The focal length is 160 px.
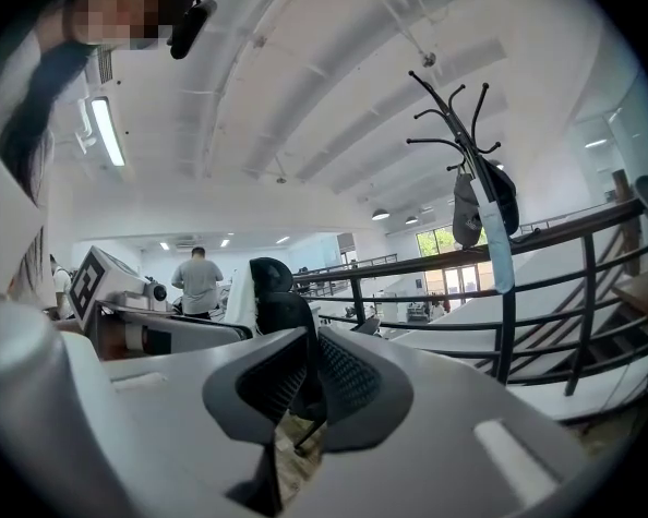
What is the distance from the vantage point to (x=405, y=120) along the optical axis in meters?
2.497

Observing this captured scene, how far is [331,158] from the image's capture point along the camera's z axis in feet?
11.205

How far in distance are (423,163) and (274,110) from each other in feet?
12.704

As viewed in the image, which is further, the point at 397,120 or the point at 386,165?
the point at 386,165

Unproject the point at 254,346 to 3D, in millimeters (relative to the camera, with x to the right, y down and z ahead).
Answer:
(-34, 44, 74)

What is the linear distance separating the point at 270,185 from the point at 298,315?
161.62 inches

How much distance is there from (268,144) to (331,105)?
1.342m

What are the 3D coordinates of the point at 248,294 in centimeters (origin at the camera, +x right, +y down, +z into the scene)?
(-29.3, 14.3, 60.0)

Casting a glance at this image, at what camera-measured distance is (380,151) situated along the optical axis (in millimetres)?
3395

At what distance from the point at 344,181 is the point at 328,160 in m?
1.135

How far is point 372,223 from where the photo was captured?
5.973m

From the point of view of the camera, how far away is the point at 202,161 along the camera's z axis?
7.550 feet

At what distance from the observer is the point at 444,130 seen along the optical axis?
2550 mm

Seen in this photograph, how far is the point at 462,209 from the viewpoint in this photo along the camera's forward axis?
1.562 feet

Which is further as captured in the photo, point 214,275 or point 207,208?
point 207,208

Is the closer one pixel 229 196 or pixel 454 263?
pixel 454 263

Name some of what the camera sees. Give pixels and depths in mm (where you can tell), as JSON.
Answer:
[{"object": "person", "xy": [199, 282], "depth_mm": 1786}, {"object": "slim light-blue umbrella", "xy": [494, 247]}]

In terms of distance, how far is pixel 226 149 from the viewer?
2.370 meters
